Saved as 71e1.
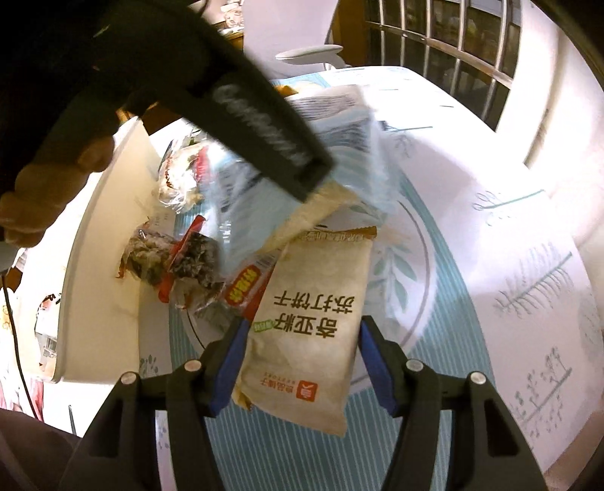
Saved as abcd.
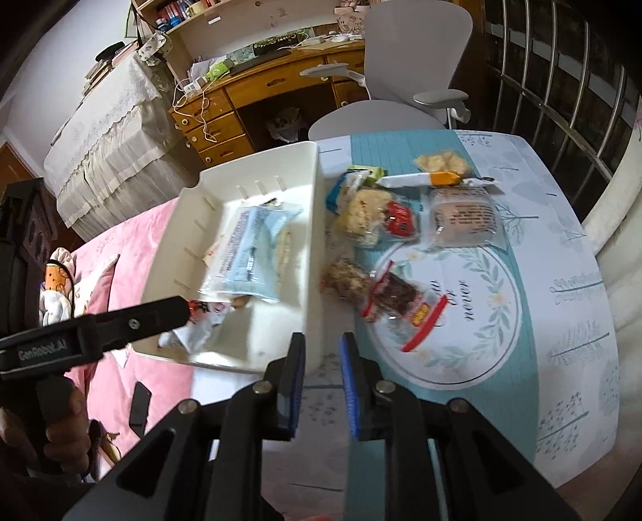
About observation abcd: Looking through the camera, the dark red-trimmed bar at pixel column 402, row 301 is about 26.2cm away.
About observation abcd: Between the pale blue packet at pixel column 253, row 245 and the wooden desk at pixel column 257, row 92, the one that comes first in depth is the pale blue packet.
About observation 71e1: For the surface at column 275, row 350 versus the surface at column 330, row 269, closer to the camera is the surface at column 275, row 350.
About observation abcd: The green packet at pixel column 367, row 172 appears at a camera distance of 34.1cm.
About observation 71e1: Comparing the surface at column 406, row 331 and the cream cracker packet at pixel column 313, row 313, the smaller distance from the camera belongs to the cream cracker packet at pixel column 313, row 313.
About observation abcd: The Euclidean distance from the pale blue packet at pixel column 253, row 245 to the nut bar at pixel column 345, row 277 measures 12.1cm.
